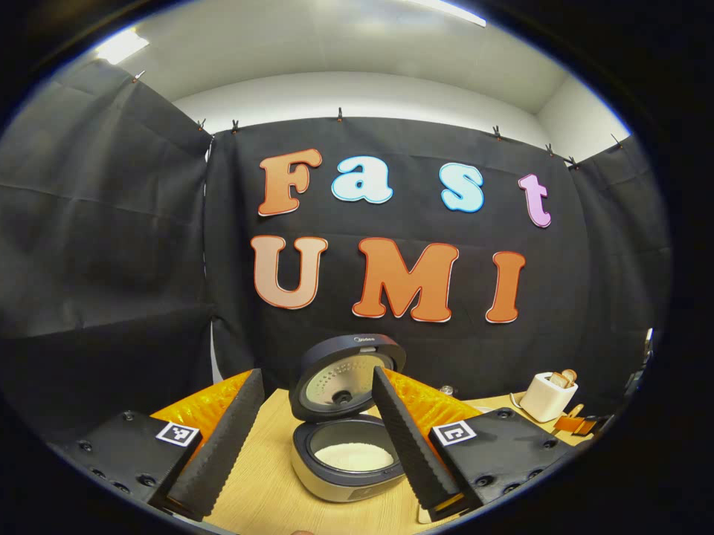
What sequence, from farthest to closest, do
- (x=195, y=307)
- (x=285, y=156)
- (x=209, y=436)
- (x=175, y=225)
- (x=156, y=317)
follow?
(x=285, y=156)
(x=195, y=307)
(x=175, y=225)
(x=156, y=317)
(x=209, y=436)

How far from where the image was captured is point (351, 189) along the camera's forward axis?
2.795 feet

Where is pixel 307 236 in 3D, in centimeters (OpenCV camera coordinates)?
(-17.8, -12.8, 84.3)

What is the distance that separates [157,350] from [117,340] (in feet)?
0.579

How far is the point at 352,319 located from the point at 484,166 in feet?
2.986

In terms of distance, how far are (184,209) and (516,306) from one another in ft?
4.634

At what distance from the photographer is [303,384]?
0.347 metres

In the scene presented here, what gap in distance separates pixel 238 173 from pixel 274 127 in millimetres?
307

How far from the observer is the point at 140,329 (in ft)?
1.584

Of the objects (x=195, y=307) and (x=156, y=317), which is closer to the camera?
(x=156, y=317)

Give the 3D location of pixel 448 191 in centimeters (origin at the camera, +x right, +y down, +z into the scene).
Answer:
(36.9, -33.0, 83.9)

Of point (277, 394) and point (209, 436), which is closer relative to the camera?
point (209, 436)

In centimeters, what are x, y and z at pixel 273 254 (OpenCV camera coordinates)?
(-31.4, -5.7, 85.7)

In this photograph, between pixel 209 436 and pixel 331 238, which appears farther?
pixel 331 238

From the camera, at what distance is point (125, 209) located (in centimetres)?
44.3

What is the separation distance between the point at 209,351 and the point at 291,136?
1.151 metres

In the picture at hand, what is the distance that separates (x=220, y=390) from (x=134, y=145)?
906mm

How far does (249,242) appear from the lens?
88.0cm

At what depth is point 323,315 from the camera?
2.747 ft

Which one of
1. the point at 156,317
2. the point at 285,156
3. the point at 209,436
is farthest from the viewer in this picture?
the point at 285,156

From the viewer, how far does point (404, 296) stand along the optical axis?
818 millimetres

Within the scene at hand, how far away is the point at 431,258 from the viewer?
823 millimetres

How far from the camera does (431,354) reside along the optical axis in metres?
0.812
